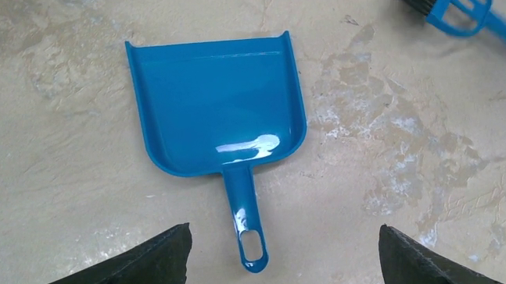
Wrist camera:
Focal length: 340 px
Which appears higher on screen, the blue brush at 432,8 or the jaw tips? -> the blue brush at 432,8
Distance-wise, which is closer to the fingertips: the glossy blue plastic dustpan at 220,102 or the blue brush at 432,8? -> the glossy blue plastic dustpan
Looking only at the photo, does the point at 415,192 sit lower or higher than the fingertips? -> higher
